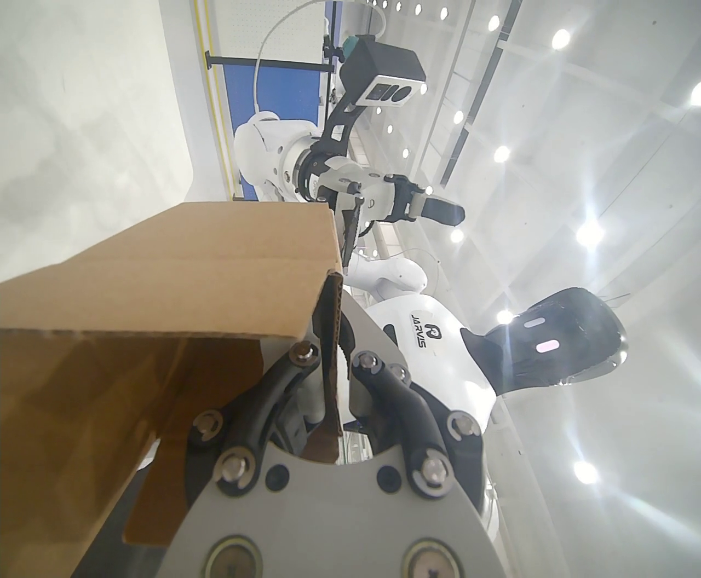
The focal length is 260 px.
[request] Estimate the true distance between point (553,207) and point (523,519). Answer in m.
[reply] 4.70 metres
[request] How big is the depth gap between point (619,309) and point (201,77) (m)?
[reply] 0.93 metres
[request] i need the depth for point (615,292)
Answer in m.
[reply] 3.18 metres
